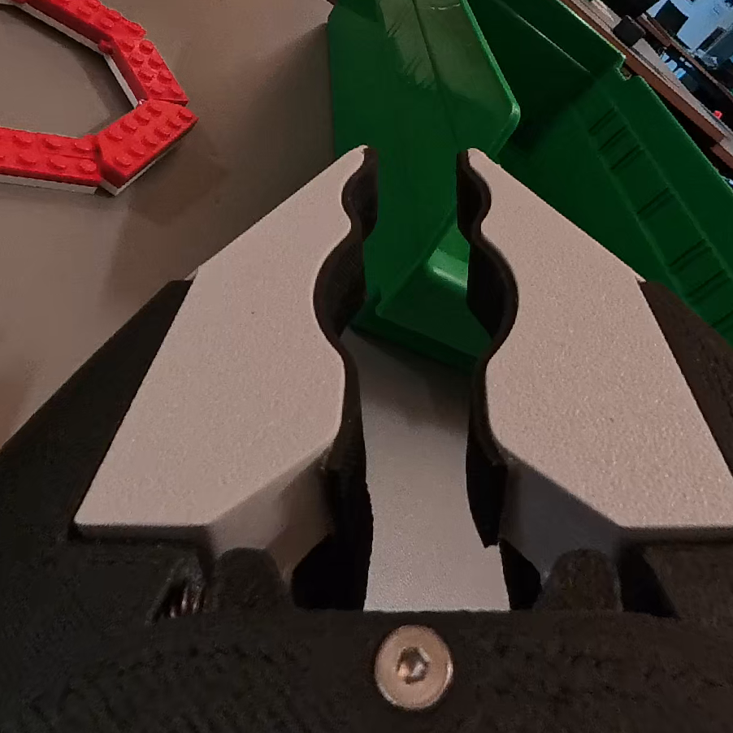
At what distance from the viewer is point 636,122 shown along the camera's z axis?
39.7cm

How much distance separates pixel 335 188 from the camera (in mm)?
113

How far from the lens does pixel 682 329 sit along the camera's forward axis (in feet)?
0.278

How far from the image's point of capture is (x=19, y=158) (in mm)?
182

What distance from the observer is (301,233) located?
10.4cm

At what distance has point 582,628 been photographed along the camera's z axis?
0.189ft

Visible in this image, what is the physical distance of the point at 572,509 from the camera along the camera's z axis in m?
0.070

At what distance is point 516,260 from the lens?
0.097m

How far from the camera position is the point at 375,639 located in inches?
2.32
